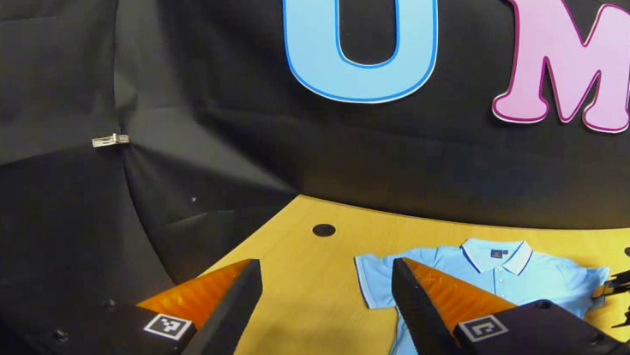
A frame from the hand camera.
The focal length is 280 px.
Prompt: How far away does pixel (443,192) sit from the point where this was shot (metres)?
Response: 0.582 metres

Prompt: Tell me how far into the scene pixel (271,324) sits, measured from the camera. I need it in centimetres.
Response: 39.0 centimetres

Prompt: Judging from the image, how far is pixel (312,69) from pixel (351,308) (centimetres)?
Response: 49.9 centimetres

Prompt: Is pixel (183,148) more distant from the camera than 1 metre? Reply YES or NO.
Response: NO

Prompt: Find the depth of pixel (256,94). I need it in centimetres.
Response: 58.5 centimetres

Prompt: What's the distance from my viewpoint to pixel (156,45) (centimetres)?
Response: 58.6 centimetres

